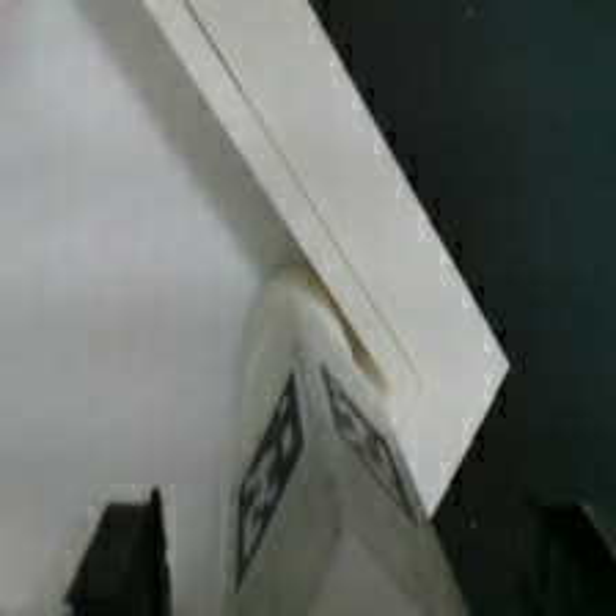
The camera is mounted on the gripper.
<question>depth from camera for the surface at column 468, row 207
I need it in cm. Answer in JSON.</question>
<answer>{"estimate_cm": 15.6}</answer>
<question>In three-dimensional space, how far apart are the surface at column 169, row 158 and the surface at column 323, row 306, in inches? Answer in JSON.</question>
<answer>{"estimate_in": 2.2}</answer>
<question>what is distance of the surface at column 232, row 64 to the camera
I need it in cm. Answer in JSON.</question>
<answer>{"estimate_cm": 11.1}</answer>
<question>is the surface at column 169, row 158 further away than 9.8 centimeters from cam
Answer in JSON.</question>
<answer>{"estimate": true}</answer>
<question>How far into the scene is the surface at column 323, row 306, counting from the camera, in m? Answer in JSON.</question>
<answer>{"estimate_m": 0.129}</answer>
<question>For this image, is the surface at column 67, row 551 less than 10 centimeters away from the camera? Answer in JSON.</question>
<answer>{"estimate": false}</answer>
